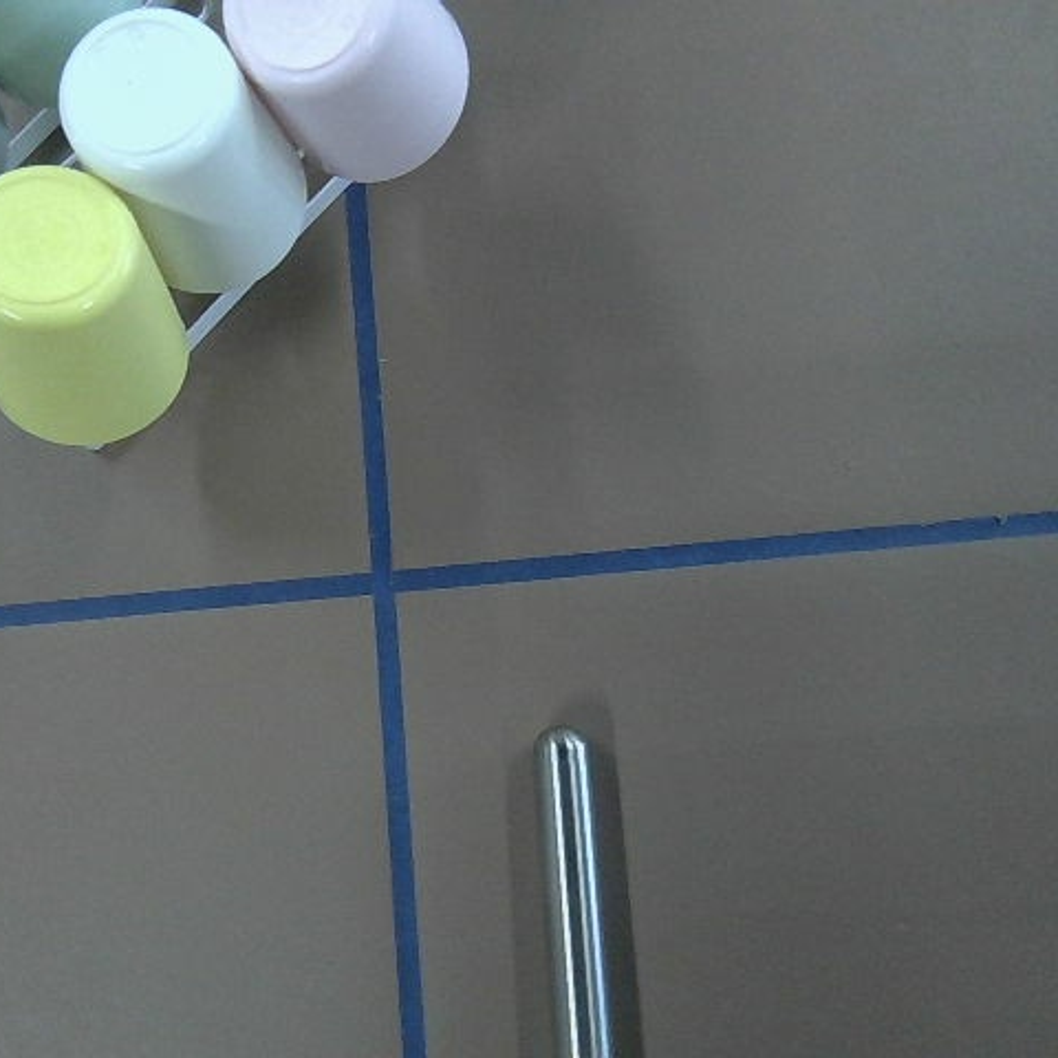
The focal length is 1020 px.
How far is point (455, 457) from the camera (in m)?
0.46
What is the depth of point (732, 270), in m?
0.46
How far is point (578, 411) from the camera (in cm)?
45.5
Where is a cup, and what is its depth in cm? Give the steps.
Pixel: (67, 303)
Opposite edges: (9, 173), (119, 437)
Size in the image = √((119 - 9)² + (437 - 173)²) = 286 px
Physical size ≈ 9.7 cm
Distance from the camera = focal length · physical size / size in the image = 1020 · 9.7 / 286 = 34.6 cm
